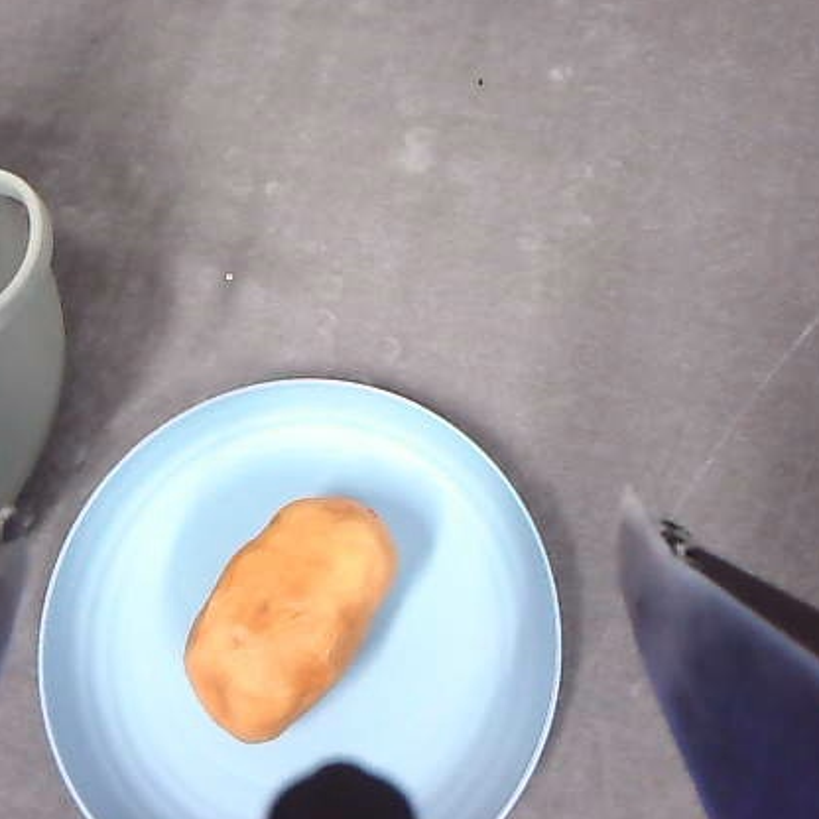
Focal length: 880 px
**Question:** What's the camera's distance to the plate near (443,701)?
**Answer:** about 341 mm

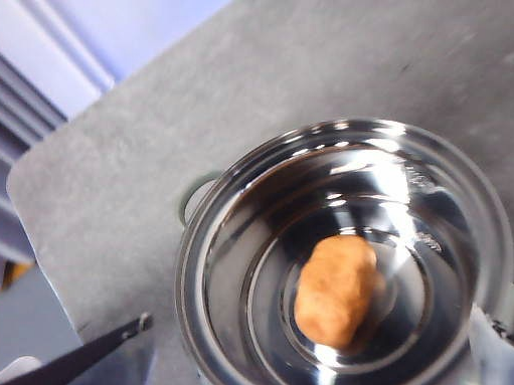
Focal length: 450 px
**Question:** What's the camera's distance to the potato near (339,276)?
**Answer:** about 345 mm

